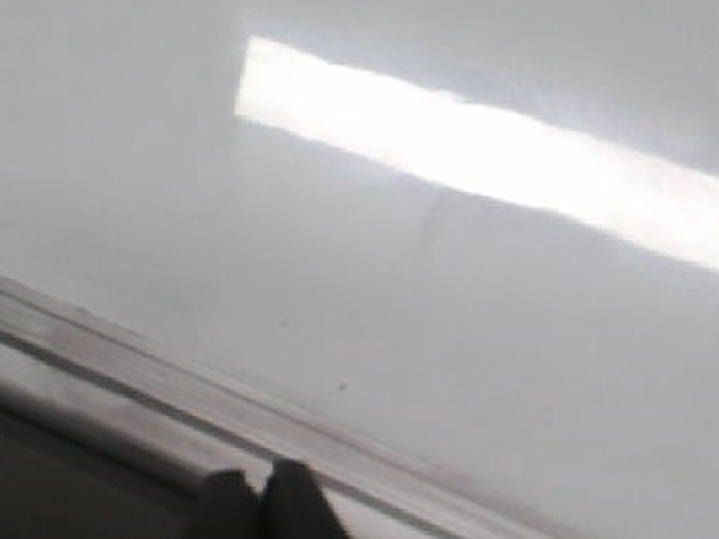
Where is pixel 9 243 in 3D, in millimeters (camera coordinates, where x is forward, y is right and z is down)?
(180, -66, -5)

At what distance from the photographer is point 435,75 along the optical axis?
0.202m

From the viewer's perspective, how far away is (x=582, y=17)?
8.27 inches

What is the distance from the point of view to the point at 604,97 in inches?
8.08

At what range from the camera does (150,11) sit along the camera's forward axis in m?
0.198

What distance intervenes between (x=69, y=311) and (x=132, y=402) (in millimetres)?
22

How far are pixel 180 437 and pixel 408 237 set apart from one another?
0.059 meters

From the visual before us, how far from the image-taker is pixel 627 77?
207 mm

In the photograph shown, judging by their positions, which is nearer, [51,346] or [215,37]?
[51,346]

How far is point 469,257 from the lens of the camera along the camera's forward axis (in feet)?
0.632

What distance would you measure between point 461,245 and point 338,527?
0.102 meters

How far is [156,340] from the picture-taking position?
0.584 feet

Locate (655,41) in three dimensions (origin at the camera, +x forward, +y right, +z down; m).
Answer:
(0.210, 0.060, -0.047)

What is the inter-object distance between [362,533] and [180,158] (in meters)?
0.079

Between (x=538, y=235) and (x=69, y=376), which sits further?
(x=538, y=235)

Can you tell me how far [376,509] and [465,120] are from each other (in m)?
0.080

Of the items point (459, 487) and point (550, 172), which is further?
point (550, 172)

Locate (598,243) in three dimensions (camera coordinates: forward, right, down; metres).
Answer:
(0.197, 0.046, -0.005)

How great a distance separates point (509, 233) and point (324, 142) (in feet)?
0.132

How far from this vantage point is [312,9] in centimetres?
20.3

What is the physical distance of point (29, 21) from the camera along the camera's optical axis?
0.194 metres
